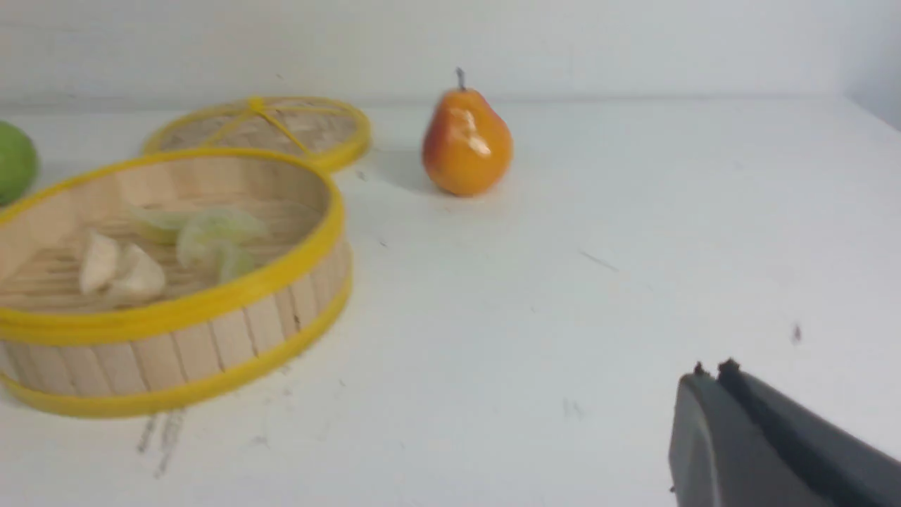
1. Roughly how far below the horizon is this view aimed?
32°.
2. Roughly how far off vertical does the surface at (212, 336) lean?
3°.
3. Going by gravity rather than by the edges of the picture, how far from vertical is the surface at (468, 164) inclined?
3°.
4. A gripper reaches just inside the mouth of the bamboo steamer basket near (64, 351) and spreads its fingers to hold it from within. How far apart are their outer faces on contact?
0.21 m.
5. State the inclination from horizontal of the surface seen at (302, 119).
11°.
